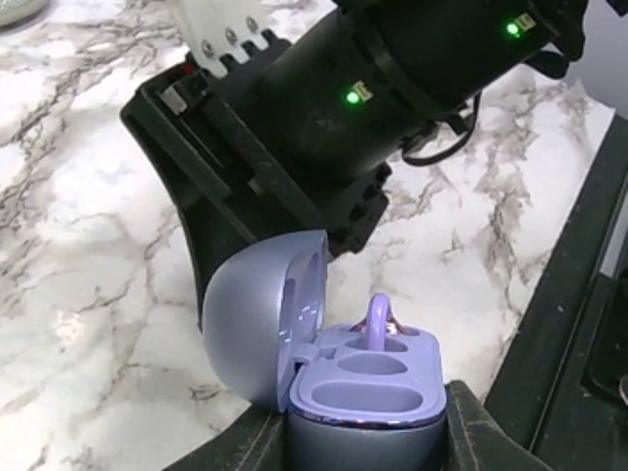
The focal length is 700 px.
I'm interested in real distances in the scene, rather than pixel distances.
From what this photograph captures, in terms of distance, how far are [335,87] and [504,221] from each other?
0.868ft

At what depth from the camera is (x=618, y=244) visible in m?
0.50

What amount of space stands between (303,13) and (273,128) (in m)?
0.37

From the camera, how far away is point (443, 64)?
237 mm

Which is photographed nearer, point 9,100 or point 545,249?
point 9,100

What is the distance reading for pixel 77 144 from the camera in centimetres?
43.1

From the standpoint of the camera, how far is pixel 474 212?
0.48 metres

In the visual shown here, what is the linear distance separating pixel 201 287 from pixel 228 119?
0.08 m

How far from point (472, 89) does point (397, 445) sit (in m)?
0.17

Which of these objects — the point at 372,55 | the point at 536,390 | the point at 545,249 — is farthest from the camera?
the point at 545,249

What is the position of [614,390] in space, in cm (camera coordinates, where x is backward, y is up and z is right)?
(-38.6, -9.0, 17.7)

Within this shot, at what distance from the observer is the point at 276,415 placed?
0.388ft

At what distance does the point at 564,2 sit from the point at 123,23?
0.37 metres

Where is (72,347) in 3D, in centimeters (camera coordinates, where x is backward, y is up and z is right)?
(-33.5, -5.3, -11.2)

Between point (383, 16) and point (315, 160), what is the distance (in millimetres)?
59

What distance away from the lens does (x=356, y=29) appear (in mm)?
242

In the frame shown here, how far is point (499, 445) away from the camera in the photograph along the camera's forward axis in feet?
0.33

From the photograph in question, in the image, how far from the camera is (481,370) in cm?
38.3

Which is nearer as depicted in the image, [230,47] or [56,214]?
[230,47]

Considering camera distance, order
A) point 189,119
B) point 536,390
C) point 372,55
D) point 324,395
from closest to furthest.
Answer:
point 324,395, point 372,55, point 189,119, point 536,390

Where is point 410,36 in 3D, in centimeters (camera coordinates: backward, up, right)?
(-23.6, 6.5, 3.2)

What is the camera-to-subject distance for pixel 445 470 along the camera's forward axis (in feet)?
0.39
